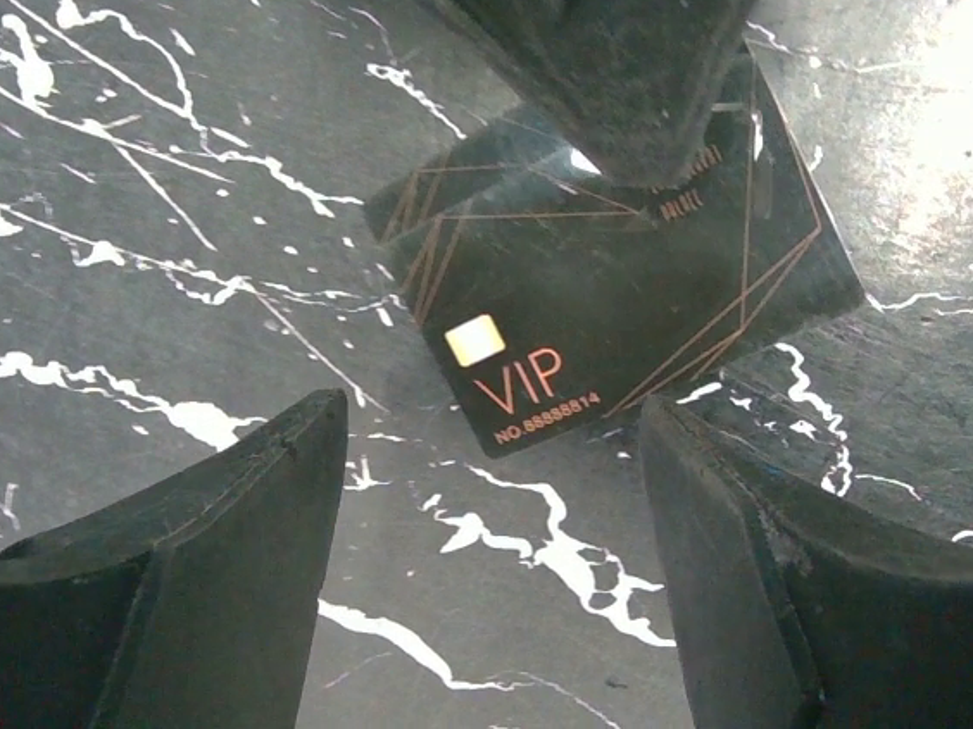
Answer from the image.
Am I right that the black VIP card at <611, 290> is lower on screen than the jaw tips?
no

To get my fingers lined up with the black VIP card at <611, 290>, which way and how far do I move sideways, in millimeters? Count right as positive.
25

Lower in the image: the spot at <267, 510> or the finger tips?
the spot at <267, 510>

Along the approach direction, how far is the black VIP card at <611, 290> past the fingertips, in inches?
0.9

